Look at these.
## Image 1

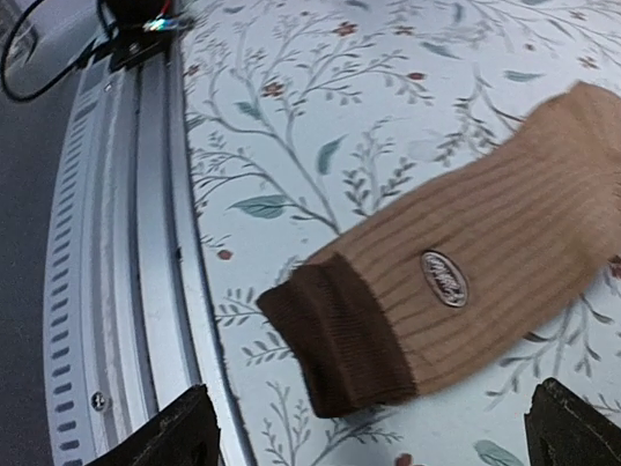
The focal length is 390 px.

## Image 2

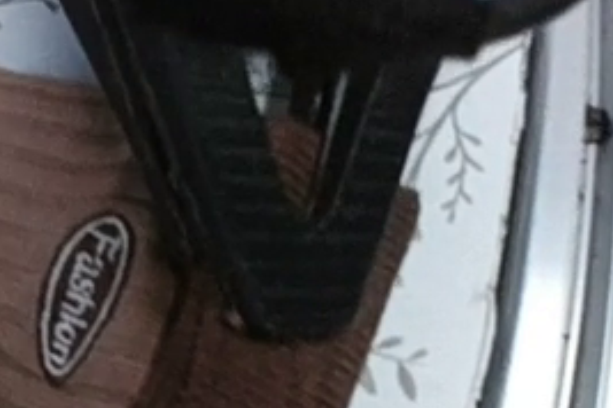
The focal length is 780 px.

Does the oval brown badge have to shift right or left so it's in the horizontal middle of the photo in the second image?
right
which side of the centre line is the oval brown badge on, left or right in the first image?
right
